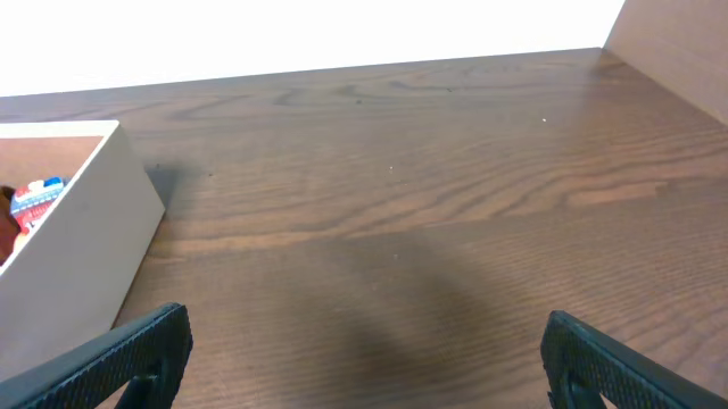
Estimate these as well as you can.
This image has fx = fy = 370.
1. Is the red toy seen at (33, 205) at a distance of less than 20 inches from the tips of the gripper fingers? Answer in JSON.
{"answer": true}
